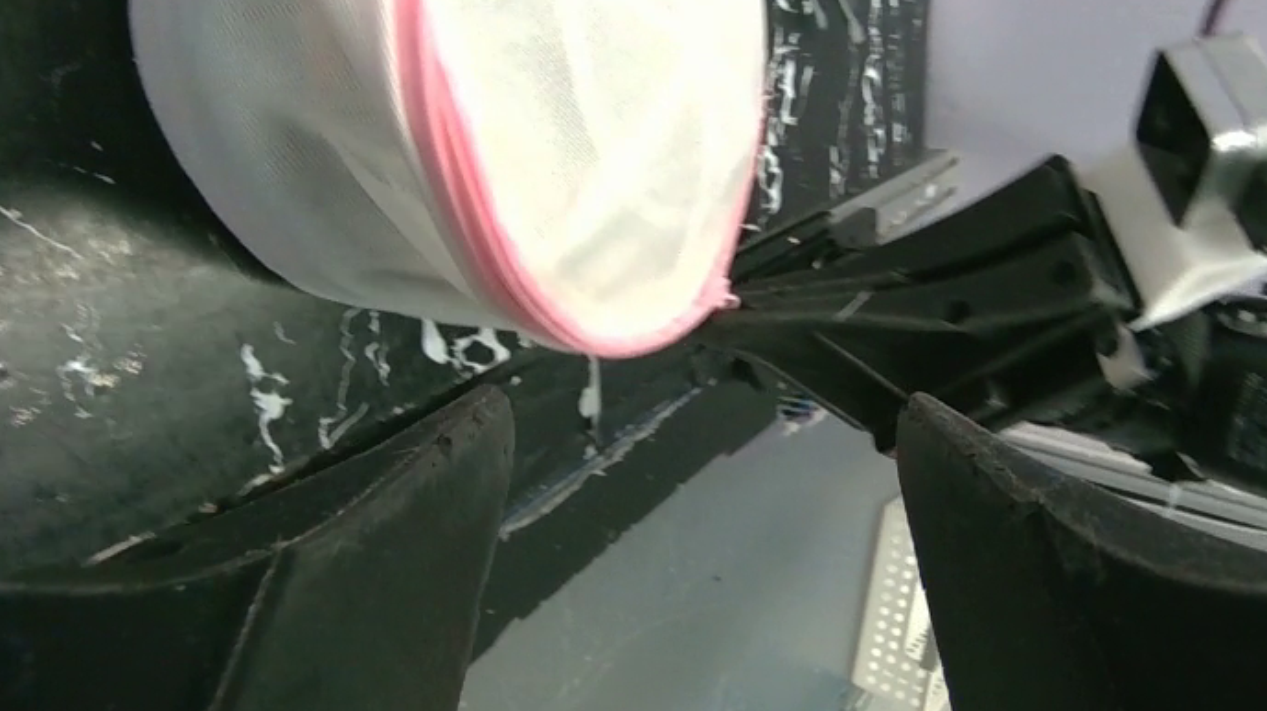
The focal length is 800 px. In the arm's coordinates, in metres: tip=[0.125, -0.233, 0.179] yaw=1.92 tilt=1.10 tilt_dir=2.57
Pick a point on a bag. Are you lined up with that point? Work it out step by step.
Bag: at (449, 37)
Where the gripper would land if lowered vertically: (235, 273)
Gap right in the image: about -0.012 m, after correcting for the viewing angle (in raw pixels, the point is right of the landing spot)
Gap up in the image: about 0.065 m
Image right, in the arm's axes = (cos(yaw), sin(yaw)) = (cos(1.92), sin(1.92)) = (-0.342, 0.940)
Image up, in the arm's axes = (-sin(yaw), cos(yaw)) = (-0.940, -0.342)
Move = gap right * image right + gap up * image up = -0.012 * (-0.342, 0.940) + 0.065 * (-0.940, -0.342) = (-0.057, -0.034) m
Goal = tip + move = (0.125, -0.233) + (-0.057, -0.034) = (0.068, -0.267) m
Length of the move = sqrt((-0.057)^2 + (-0.034)^2) = 0.066 m
Lined up (within 0.02 m)? 0.066 >= 0.02, so no
